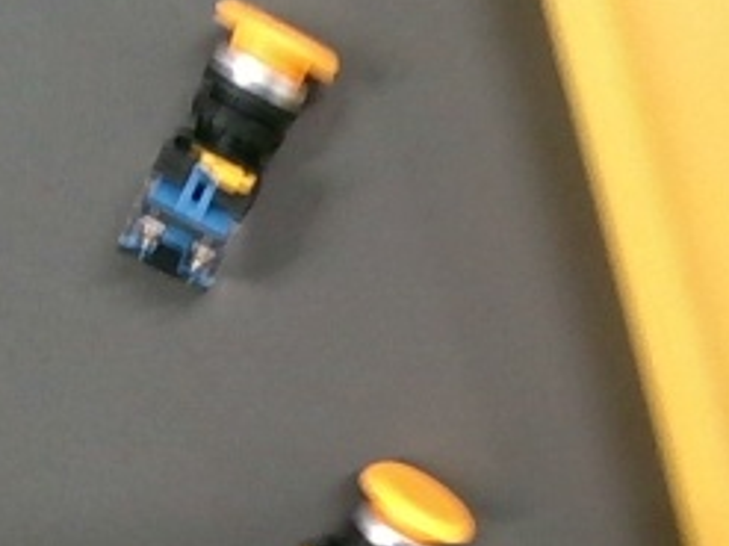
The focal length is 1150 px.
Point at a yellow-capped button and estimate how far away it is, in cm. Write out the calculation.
Location: (411, 503)
Edges: (366, 467), (465, 541)
Span in pixels = √((465 - 366)² + (541 - 467)²) = 124 px
Physical span ≈ 3.8 cm
Depth = focal length · physical span / span in pixels = 1150 · 3.8 / 124 = 35.2 cm
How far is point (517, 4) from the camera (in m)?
0.339
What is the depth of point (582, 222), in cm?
35.7
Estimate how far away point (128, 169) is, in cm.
34.6
